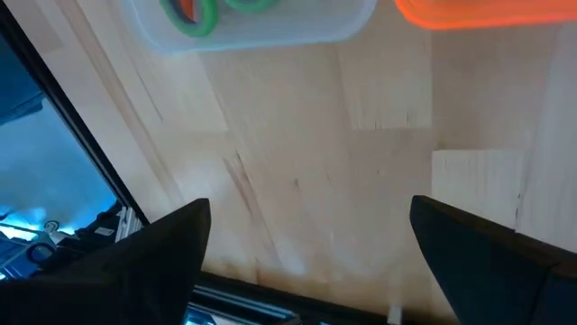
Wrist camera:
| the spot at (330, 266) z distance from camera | 27.6 cm |
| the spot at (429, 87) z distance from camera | 15.2 cm |
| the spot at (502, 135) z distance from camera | 15.1 cm |
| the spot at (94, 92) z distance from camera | 27.3 cm |
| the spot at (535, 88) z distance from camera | 13.4 cm |
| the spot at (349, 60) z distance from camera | 16.1 cm |
